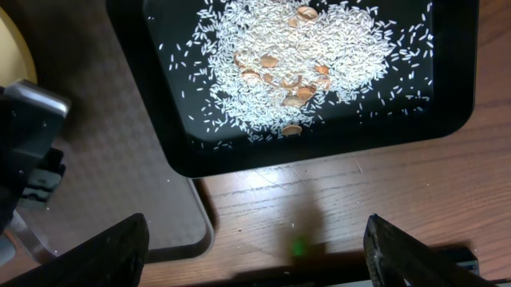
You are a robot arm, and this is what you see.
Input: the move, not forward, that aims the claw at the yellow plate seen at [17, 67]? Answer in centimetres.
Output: Shift it 25.4 centimeters to the left and 3.0 centimeters up.
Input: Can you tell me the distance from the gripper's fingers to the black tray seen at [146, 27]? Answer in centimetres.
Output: Close to 23.4 centimeters.
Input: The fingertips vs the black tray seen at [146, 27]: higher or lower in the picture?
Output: In the picture, the fingertips appear lower than the black tray seen at [146, 27].
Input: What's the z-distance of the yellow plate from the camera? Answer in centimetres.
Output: The depth is 27.5 centimeters.
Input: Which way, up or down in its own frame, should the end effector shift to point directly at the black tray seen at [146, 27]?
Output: In the end effector's frame, pointing straight at the black tray seen at [146, 27] requires the gripper to move up.
